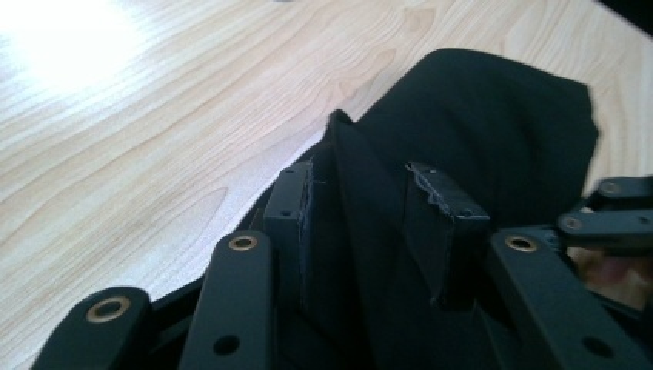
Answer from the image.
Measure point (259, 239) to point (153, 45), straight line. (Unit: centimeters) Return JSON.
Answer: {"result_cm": 19.5}
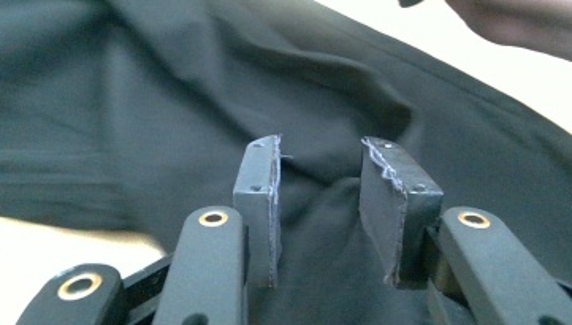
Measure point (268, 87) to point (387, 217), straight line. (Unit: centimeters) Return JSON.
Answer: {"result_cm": 15.0}
